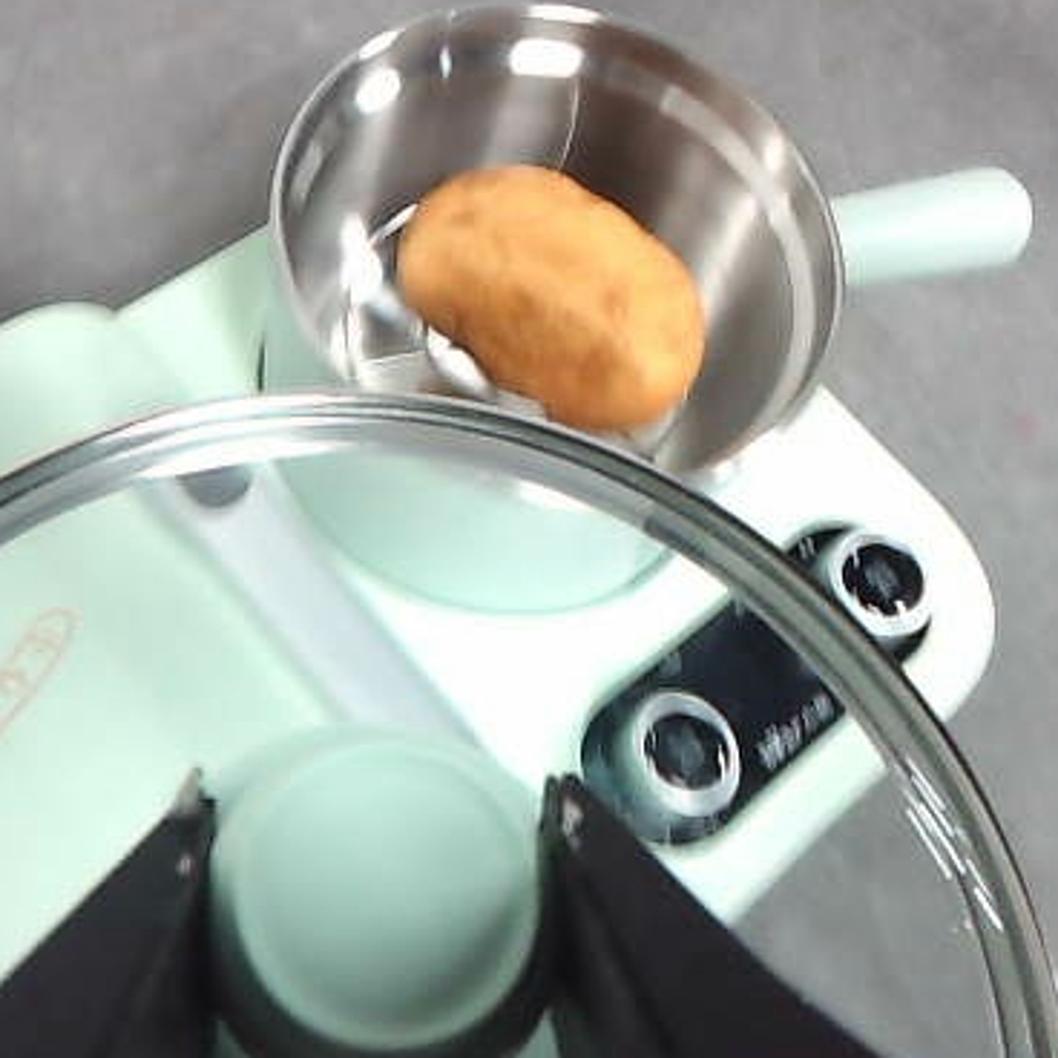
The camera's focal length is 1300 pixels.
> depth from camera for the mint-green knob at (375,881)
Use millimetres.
105 millimetres
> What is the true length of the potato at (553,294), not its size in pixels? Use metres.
0.093 metres
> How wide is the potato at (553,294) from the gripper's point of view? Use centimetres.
5.9 centimetres
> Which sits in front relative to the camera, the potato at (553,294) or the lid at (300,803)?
The lid
